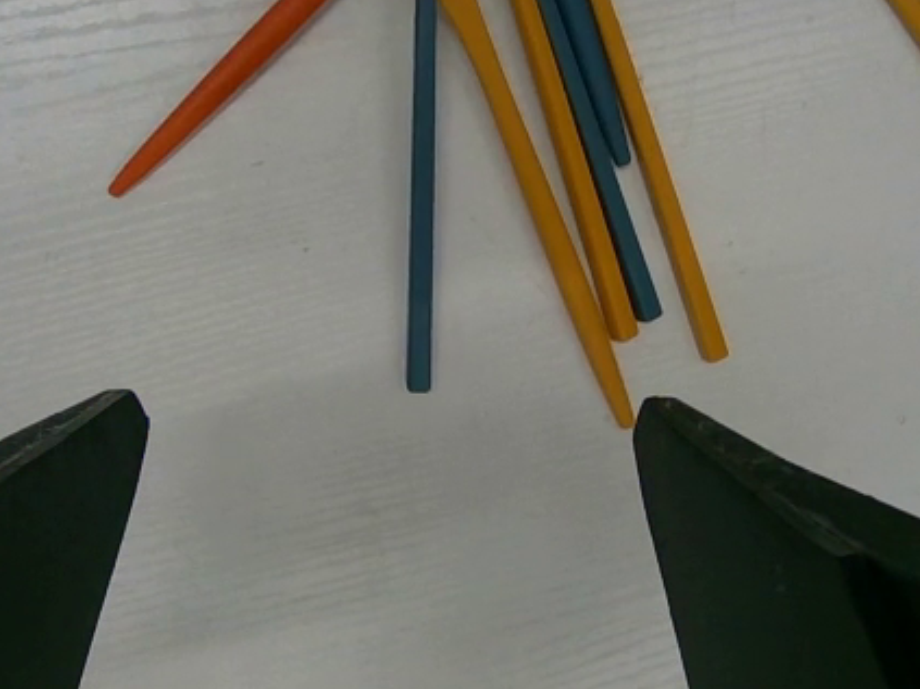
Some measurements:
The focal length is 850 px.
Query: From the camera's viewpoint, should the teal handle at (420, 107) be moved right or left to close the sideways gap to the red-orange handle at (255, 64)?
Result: Left.
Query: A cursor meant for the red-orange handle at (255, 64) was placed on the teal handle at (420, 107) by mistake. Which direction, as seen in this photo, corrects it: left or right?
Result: Left.
